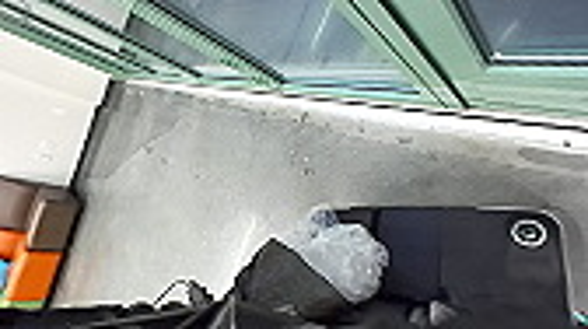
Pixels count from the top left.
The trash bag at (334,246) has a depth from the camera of 28.3 in.
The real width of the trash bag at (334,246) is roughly 5.5 in.
